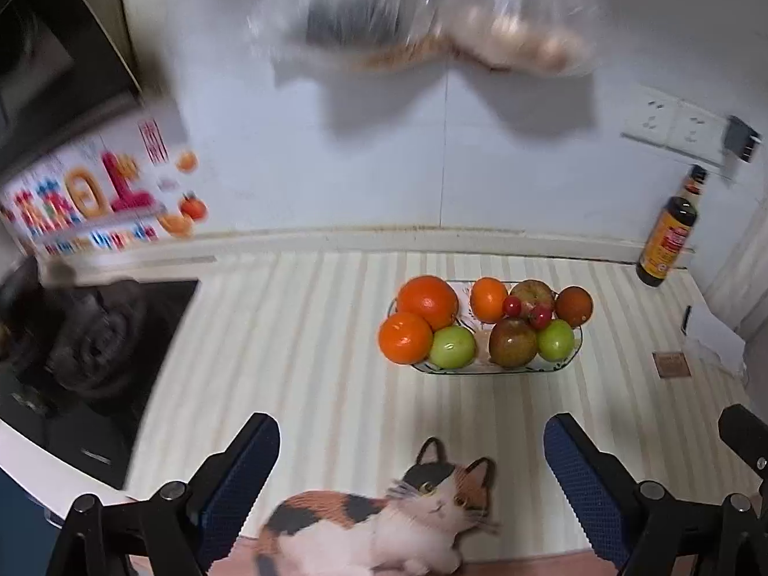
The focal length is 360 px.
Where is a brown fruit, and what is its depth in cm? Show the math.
Pixel: (515, 344)
Endpoints: (513, 318), (513, 368)
Apparent size = 368 - 318 = 50 px
True size ≈ 6.3 cm
Distance = focal length · true size / apparent size = 360 · 6.3 / 50 = 45.4 cm
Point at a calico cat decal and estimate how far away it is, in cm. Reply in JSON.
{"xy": [338, 538], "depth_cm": 32.9}
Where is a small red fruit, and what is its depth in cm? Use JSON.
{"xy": [511, 305], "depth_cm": 44.5}
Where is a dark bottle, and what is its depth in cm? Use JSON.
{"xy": [669, 237], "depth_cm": 47.2}
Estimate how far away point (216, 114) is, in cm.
40.0
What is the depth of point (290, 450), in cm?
39.3
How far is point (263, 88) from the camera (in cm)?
37.8
